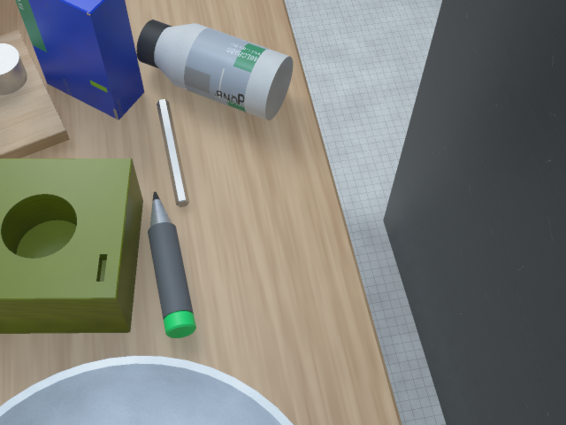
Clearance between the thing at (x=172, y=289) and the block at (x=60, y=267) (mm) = 6
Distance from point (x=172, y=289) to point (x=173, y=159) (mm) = 97
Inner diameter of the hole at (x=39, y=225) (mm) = 41
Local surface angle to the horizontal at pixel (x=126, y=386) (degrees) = 73
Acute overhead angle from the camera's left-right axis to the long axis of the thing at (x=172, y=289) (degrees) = 76
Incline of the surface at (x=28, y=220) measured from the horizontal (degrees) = 90
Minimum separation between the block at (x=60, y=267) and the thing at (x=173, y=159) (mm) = 20
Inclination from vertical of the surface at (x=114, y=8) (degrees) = 0
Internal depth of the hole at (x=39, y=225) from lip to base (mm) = 28
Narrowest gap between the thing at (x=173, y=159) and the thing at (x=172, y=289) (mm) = 9
